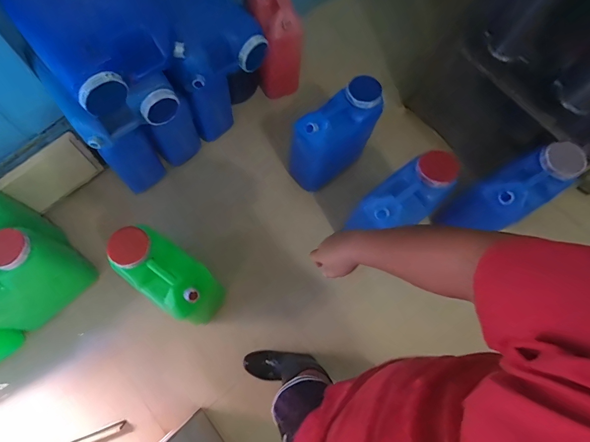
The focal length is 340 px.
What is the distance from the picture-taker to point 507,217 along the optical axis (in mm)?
1198

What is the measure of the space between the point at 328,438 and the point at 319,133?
3.030ft

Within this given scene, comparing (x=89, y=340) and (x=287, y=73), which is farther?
(x=287, y=73)

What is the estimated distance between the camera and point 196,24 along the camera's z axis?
110.7 centimetres

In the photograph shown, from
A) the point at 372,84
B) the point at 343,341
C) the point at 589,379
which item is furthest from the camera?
the point at 343,341

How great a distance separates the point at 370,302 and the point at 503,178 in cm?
64.2

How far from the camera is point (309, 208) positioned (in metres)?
1.45

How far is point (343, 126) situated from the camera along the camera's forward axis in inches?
48.02

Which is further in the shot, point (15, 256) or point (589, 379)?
point (15, 256)

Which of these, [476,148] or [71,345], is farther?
[476,148]

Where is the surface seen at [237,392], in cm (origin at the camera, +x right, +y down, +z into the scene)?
(-22.8, 67.4, 131.4)

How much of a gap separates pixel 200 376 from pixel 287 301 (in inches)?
18.05

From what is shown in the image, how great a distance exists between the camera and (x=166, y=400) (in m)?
1.24

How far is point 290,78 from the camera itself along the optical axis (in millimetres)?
1541

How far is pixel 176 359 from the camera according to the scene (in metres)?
1.32

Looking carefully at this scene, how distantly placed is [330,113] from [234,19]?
44.0 centimetres

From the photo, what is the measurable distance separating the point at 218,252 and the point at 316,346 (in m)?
0.58

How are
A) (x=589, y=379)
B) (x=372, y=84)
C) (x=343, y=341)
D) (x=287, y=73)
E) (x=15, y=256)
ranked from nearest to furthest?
(x=589, y=379)
(x=15, y=256)
(x=372, y=84)
(x=343, y=341)
(x=287, y=73)

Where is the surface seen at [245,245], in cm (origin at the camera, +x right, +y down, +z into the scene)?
(-21.9, 10.7, 146.7)

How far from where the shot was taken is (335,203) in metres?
1.31

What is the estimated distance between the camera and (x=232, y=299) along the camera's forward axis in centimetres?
145.7

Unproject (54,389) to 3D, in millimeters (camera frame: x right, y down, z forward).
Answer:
(-888, 623, 1170)

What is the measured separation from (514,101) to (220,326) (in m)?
1.38
